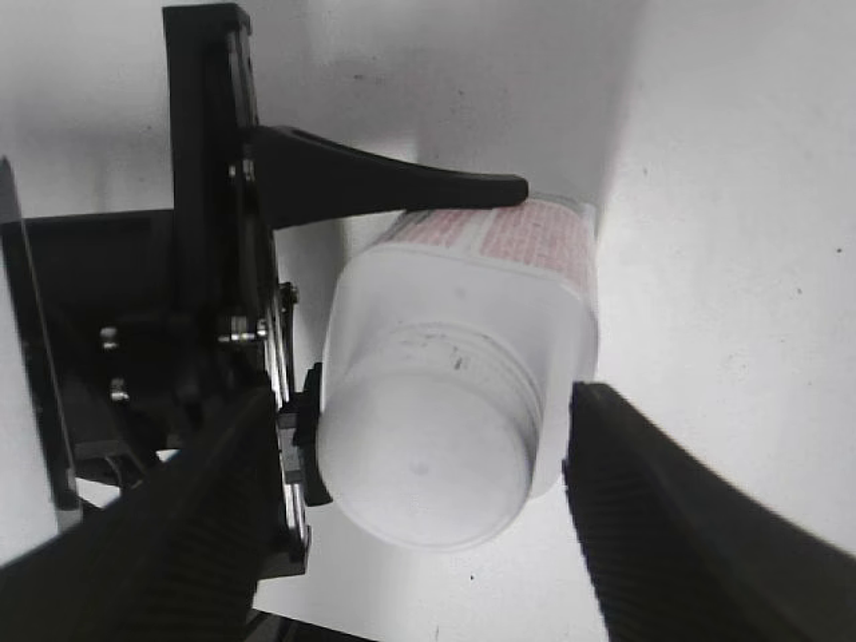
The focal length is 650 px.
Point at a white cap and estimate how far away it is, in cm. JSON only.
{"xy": [425, 431], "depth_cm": 10.5}
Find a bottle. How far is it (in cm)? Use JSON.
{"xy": [462, 333], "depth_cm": 11.6}
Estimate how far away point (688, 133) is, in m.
0.194
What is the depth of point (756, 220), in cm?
19.9
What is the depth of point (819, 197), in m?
0.193
